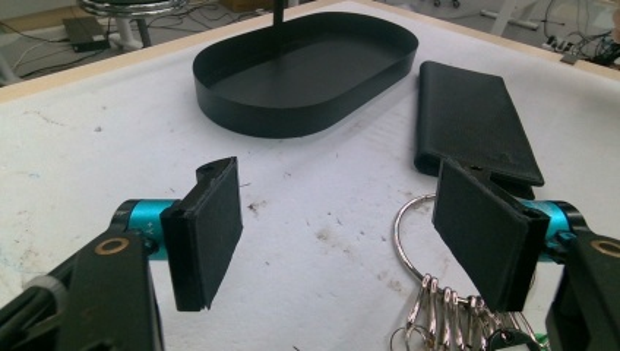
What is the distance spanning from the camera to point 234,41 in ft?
1.137

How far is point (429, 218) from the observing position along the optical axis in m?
0.219

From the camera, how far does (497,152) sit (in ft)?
0.810

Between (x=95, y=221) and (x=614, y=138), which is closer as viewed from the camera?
(x=95, y=221)

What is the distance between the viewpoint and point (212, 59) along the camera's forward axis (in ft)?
1.081

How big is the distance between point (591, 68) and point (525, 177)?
1.395 ft

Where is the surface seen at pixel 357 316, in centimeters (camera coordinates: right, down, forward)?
(2.5, 7.4, 16.6)

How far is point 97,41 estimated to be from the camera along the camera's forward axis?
1757mm

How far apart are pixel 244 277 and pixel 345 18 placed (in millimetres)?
399

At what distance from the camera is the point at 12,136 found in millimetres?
248

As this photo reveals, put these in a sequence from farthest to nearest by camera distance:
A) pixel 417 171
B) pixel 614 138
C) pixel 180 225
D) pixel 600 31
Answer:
pixel 600 31
pixel 614 138
pixel 417 171
pixel 180 225

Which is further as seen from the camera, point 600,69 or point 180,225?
point 600,69

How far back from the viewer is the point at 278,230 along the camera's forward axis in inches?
7.94

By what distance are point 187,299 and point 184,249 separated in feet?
0.043

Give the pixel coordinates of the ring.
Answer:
(401, 227)

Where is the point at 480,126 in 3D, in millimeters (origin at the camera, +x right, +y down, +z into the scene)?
(147, -42, 273)

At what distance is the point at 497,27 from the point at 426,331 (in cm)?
282.9

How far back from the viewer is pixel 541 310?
17.6 cm
